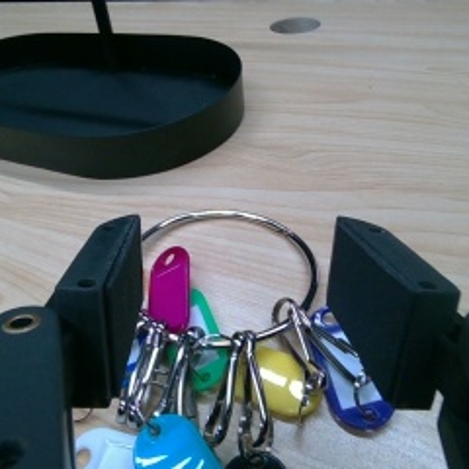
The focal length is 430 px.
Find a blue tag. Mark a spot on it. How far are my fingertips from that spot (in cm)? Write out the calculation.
Where the fingertips would meet: pixel (236, 259), depth ≈ 11.2 cm
Blue tag: pixel (170, 444), depth ≈ 12.6 cm
Ahead = object depth - fingertip depth = 12.6 - 11.2 = 1.4 cm
Right of the fingertips ≈ -1.8 cm
Down from the fingertips ≈ 5.6 cm
Distance = √(ahead² + right² + down²) = √(1.4² + (-1.8)² + 5.6²) = 6.0 cm
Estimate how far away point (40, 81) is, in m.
0.391
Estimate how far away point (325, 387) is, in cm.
13.9
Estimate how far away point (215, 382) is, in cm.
14.8
